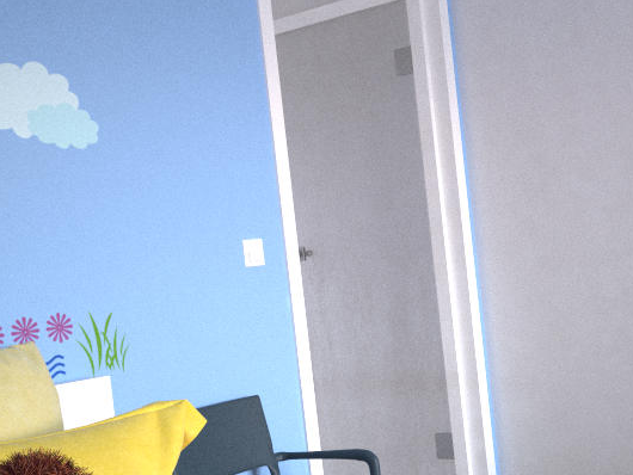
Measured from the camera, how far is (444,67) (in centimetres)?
403

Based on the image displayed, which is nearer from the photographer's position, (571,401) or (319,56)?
(571,401)

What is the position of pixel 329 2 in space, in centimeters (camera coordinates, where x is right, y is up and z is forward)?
(6, 98, 452)

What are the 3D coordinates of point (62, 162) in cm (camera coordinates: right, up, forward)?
(-64, 19, 272)

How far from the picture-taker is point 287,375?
324 cm

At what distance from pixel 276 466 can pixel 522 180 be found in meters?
1.53

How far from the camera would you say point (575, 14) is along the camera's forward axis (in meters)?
3.76

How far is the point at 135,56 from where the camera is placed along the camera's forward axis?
2.94 meters

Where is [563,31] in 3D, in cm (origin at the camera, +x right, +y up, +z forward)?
(88, 73, 380)

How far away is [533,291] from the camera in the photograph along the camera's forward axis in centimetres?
392

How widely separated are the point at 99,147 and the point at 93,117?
8 cm

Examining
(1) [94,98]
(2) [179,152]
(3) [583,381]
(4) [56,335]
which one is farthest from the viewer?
(3) [583,381]

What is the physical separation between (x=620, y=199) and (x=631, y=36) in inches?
21.9

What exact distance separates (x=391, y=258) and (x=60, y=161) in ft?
5.83

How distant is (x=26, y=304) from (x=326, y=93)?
6.75ft

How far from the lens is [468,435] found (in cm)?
403

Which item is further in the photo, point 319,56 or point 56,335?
point 319,56

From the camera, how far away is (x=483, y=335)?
4060mm

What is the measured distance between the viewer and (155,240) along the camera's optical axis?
2.91 m

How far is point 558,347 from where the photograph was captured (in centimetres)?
386

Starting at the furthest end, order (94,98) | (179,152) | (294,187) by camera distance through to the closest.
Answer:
(294,187), (179,152), (94,98)

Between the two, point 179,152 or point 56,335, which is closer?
point 56,335

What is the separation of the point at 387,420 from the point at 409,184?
3.14ft
